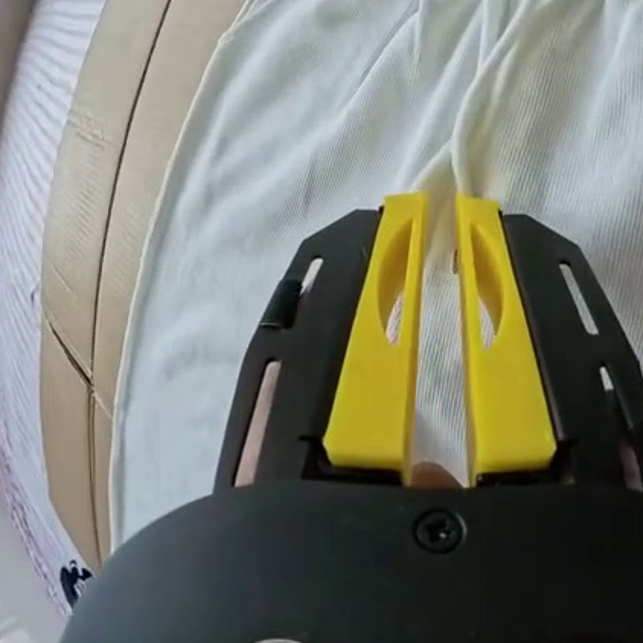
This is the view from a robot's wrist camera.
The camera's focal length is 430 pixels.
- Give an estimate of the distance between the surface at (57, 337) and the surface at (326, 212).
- 68.4 cm.
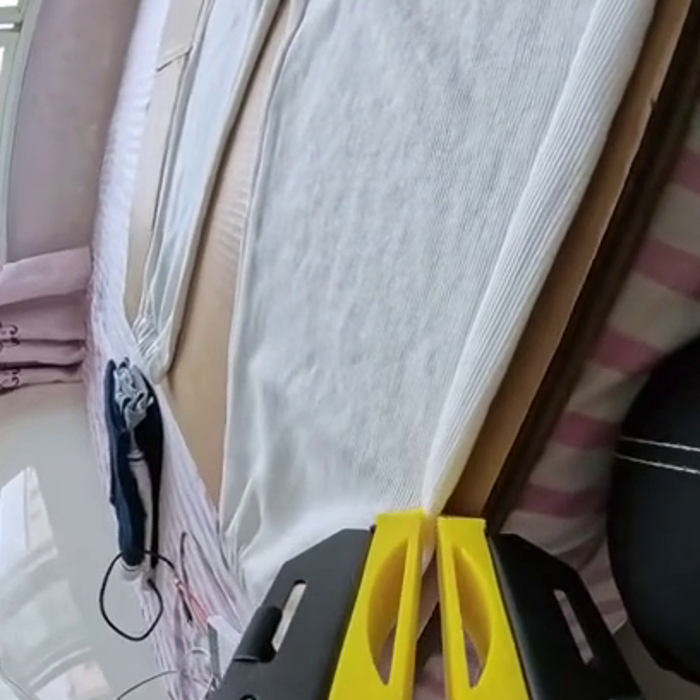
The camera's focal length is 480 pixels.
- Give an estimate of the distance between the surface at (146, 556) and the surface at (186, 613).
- 21.7 cm.
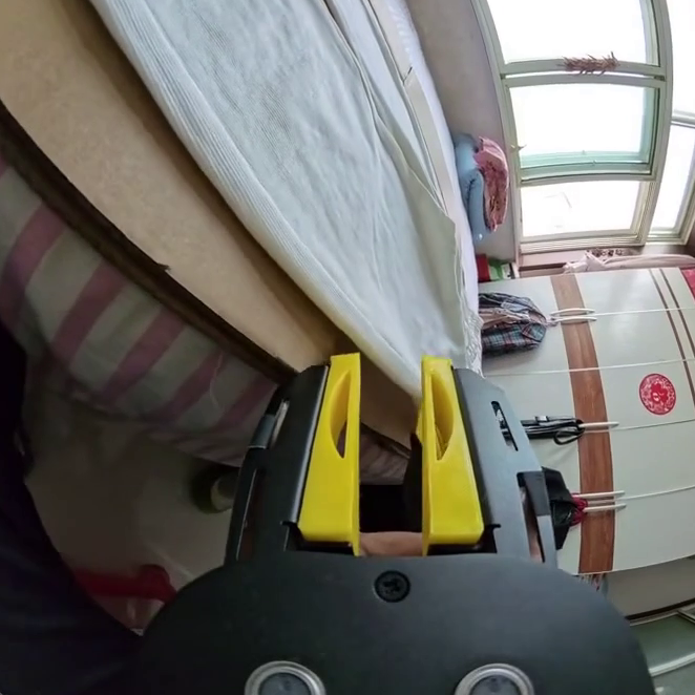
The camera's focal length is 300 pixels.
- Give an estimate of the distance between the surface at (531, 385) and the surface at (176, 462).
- 247.5 cm.
